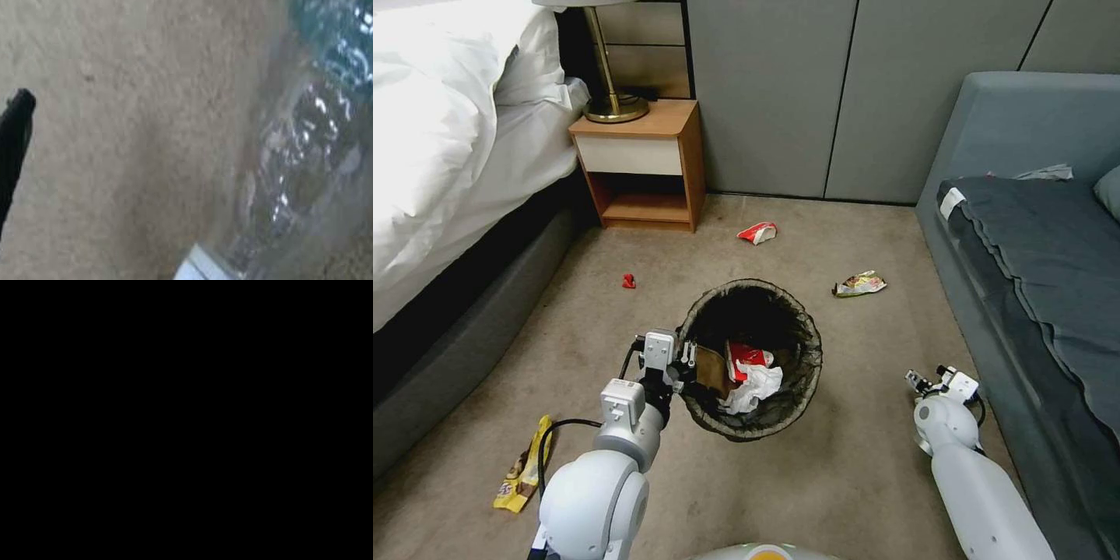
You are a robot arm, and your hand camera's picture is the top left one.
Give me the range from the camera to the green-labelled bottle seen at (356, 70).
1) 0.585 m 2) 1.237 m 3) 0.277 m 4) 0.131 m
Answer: 4
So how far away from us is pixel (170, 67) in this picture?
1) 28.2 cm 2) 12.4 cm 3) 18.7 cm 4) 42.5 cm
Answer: 3
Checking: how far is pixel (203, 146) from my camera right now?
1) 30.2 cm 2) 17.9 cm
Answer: 2
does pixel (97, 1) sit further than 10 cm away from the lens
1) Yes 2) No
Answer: 1
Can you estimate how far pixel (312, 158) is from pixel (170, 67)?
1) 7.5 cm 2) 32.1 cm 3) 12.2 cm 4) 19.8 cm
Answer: 1
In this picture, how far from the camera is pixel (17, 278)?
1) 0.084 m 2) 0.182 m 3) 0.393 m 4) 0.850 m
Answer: 2
